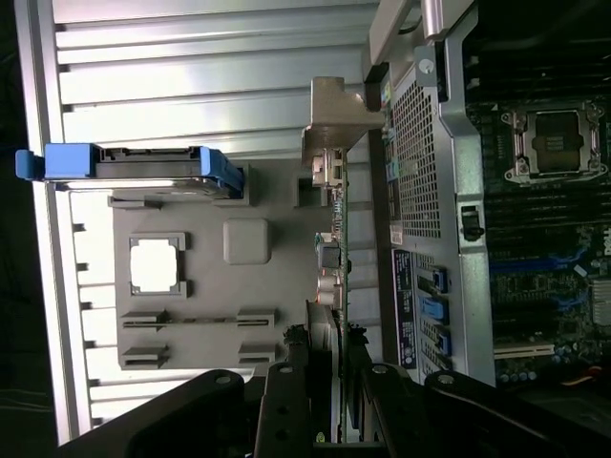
From where this photo was taken, how far away is the grey holder tray @ (276, 276)? No need to be exact.
Answer:
38 centimeters.
What's the camera depth reading for the bare processor socket @ (558, 141)? No need to be exact.
Answer:
It's roughly 36 centimeters from the lens.
Depth order question: does the open computer case @ (421, 172) come after the hard drive @ (143, 169) going away from the camera? (Y/N)
Answer:
Y
How far is the surface at (174, 69) from me, looking through this camera? No need to be exact.
Answer:
Close to 38 centimeters.
